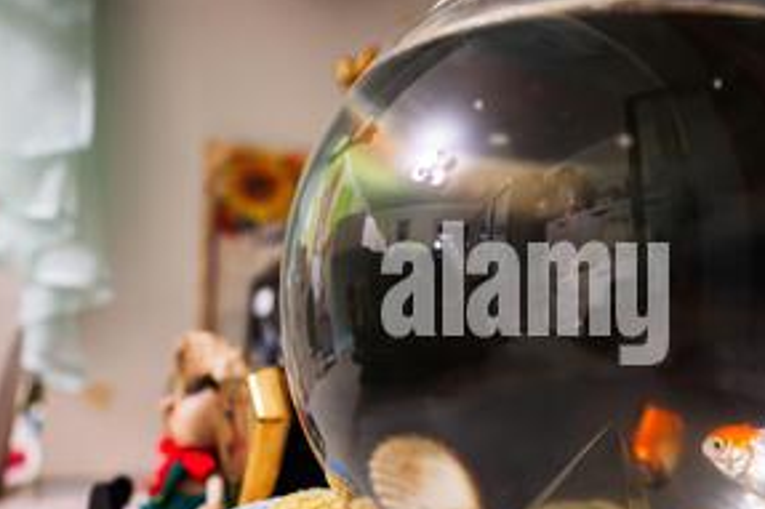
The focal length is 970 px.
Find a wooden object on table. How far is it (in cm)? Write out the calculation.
Position in the image: (265, 433)
Endpoints: (259, 499), (273, 369)
Apparent span = √((273 − 259)² + (499 − 369)²) = 131 px
Physical span ≈ 5.7 cm
Distance = focal length × physical span / apparent span = 970 × 5.7 / 131 = 42.2 cm
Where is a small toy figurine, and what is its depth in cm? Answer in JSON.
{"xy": [182, 451], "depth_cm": 51.2}
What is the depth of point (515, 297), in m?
0.26
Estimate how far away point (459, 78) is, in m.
0.28
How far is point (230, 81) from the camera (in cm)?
69.5
